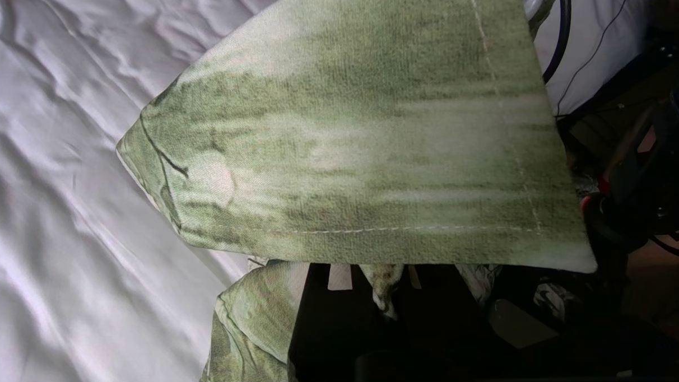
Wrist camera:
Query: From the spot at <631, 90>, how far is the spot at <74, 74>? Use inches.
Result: Roughly 51.2in.
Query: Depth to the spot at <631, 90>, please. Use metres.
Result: About 1.048m from the camera.
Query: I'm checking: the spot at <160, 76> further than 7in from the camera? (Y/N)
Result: Y
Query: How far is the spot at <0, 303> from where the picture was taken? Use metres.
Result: The depth is 0.267m.
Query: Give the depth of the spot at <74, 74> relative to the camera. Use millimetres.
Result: Depth: 372mm.
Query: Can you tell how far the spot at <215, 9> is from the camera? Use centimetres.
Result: The spot at <215, 9> sits about 46.6cm away.
